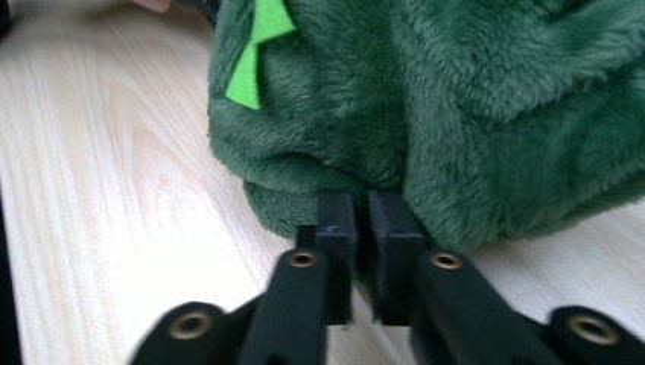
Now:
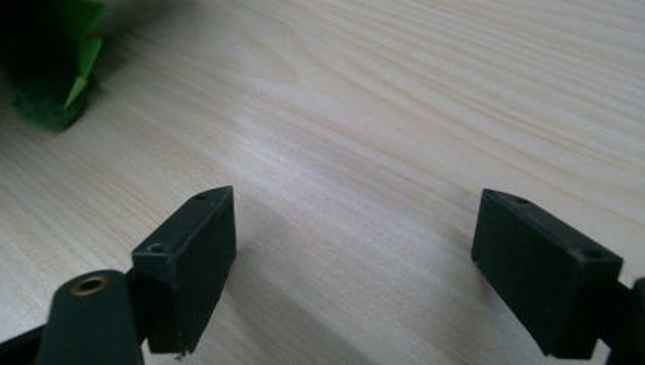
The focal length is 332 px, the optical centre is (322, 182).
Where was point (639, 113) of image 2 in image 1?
out of view
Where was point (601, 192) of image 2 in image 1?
out of view
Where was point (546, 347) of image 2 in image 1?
on the gripper
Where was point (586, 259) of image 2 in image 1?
on the gripper
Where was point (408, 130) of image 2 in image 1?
out of view
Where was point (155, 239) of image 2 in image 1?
on the gripper
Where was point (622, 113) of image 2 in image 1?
out of view
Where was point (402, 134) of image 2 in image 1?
out of view
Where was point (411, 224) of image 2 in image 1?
out of view
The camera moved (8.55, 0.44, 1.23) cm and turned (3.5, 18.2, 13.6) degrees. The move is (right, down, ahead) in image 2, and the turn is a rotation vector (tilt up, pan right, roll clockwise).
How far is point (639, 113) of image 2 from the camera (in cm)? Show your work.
In image 1: out of view, so can't triangulate
Estimated depth ≈ 13.4 cm
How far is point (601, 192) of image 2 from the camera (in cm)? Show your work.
In image 1: out of view, so can't triangulate
Estimated depth ≈ 11.6 cm
